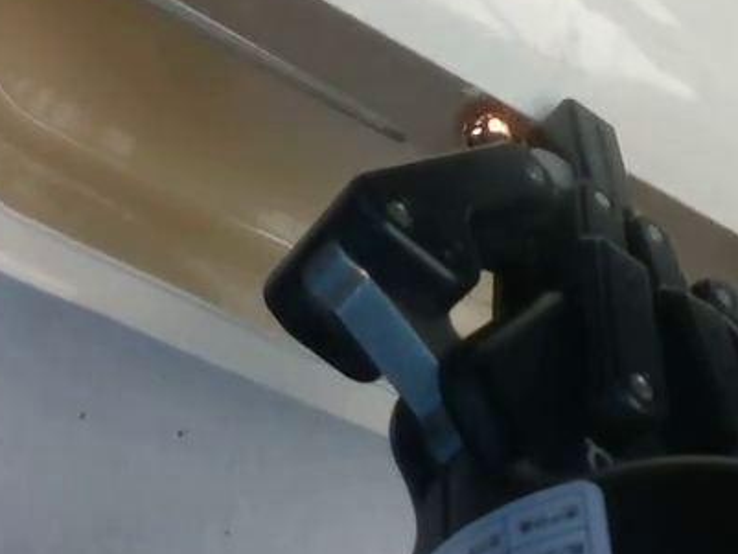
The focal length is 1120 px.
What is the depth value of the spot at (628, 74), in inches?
around 10.6 inches
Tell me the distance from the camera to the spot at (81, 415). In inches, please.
around 20.8 inches
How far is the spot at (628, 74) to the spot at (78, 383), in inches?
around 13.2 inches
